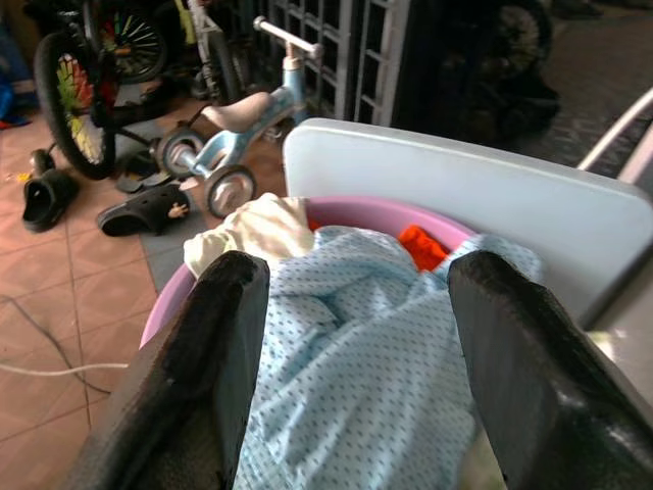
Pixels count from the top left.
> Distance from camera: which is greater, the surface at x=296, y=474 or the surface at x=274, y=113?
the surface at x=274, y=113
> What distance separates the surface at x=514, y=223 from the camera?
41.3cm
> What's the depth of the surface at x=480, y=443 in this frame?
28.0cm
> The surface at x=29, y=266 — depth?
113.1cm
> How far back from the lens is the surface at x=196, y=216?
127.2cm
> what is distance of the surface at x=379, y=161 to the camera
43.4cm
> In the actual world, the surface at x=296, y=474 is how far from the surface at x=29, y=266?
121.3cm
